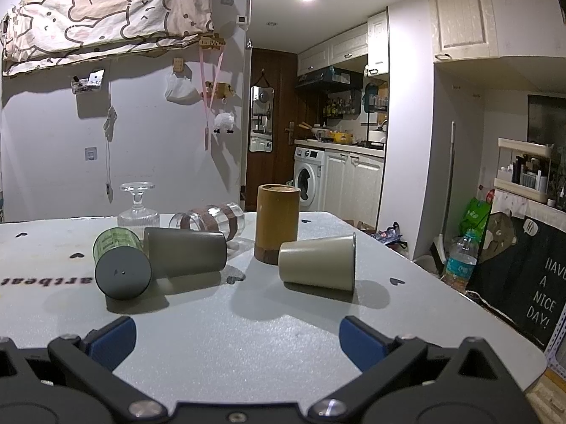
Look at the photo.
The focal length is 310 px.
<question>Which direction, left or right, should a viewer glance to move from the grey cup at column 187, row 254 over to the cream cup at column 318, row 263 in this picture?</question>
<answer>right</answer>
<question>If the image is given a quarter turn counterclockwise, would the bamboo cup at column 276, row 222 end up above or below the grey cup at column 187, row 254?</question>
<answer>above</answer>
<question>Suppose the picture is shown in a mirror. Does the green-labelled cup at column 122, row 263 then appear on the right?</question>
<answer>yes</answer>
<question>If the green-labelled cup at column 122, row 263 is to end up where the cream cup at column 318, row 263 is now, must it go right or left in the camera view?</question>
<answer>right</answer>
